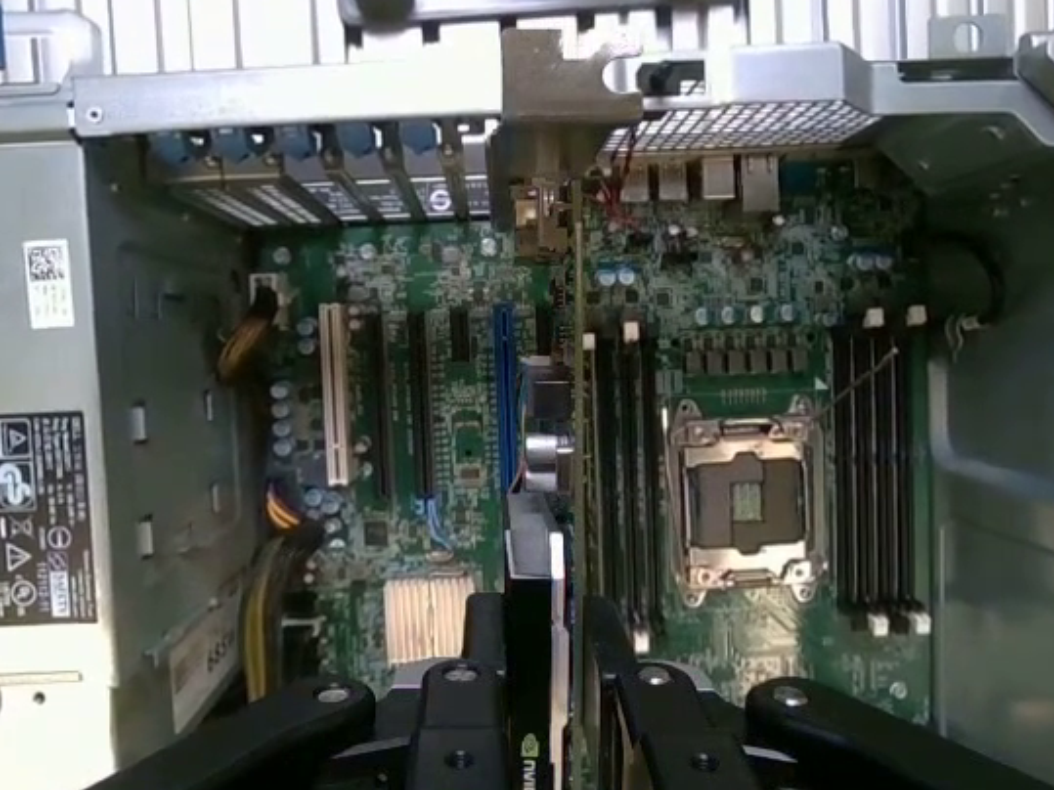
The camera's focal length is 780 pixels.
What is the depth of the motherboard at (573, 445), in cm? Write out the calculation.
Physical span ~ 31.9 cm
Edge pixels: (266, 452), (923, 439)
Span in the image = sqrt((923 - 266)**2 + (452 - 439)**2) = 657 px
Depth = focal length * physical span / span in the image = 780 * 31.9 / 657 = 37.9 cm
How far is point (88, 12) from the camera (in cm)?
38.3
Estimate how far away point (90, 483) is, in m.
0.230
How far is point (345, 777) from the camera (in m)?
0.101
